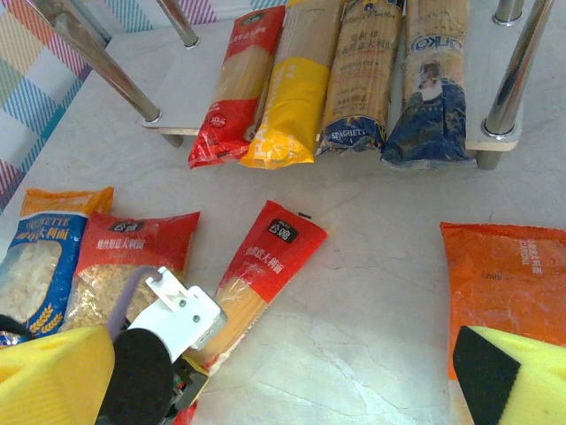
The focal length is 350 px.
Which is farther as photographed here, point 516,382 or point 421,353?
point 421,353

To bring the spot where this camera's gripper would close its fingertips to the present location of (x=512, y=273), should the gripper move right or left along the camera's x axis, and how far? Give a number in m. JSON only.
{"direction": "right", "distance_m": 0.203}

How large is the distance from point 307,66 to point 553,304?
351mm

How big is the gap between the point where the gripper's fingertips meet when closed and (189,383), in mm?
251

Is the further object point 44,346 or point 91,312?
point 91,312

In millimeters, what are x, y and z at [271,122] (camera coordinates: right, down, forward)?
(-9, -102, 390)

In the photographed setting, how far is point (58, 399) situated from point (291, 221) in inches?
13.99

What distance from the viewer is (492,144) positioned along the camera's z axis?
0.35m

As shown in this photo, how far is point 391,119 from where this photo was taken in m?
0.38

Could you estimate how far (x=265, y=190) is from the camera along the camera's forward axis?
19.13 inches

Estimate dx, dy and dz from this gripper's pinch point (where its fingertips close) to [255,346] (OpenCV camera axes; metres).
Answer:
(-0.029, 0.116, 0.303)

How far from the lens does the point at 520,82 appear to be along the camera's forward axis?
0.29 metres

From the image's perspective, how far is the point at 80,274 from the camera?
0.47 meters

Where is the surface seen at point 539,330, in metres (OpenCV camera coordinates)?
(0.210, 0.094, 0.277)

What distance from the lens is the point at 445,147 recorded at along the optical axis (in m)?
0.32

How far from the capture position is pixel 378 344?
1.166ft

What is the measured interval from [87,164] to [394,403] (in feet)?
2.05

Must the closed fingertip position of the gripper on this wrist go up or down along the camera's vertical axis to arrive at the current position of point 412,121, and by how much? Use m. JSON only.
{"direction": "up", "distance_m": 0.126}

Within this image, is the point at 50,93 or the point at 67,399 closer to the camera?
the point at 67,399

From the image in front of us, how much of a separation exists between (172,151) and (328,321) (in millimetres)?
380

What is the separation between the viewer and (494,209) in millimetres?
377

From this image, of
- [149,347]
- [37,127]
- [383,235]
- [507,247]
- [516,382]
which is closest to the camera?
[516,382]

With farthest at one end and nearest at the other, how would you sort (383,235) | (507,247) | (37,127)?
(37,127)
(383,235)
(507,247)

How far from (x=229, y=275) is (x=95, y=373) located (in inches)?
12.66

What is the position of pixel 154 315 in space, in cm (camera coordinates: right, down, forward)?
(-10.5, 8.6, 29.2)

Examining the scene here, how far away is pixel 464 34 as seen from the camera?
15.35 inches

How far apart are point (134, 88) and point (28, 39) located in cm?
44.8
